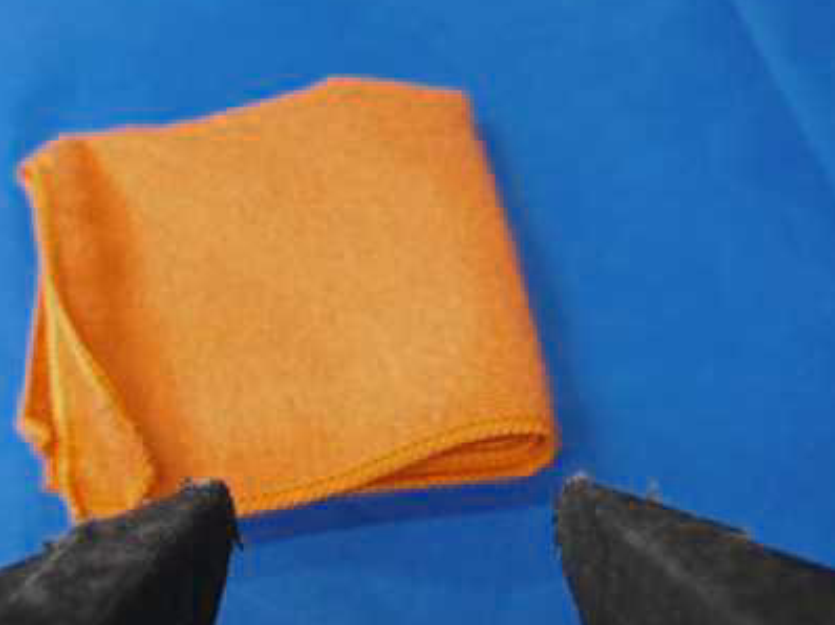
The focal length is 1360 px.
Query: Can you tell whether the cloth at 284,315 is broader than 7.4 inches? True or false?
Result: False
